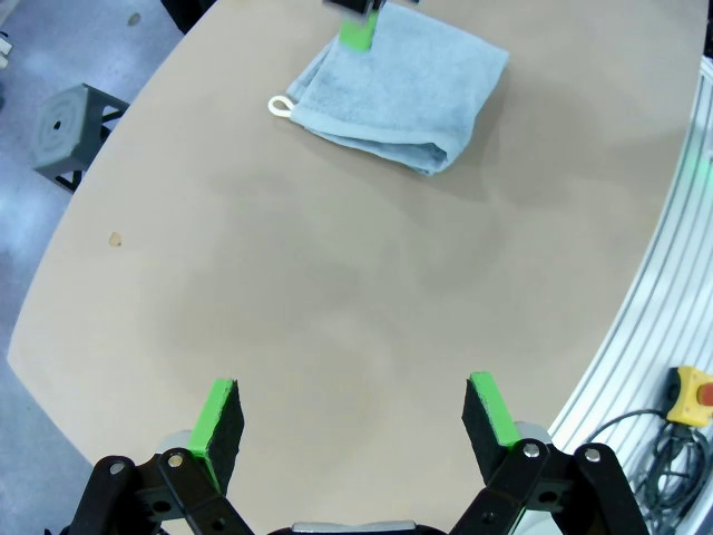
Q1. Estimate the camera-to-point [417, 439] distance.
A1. 35.8 cm

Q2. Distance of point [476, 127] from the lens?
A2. 37.8 cm

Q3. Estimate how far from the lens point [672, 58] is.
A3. 36.5 cm

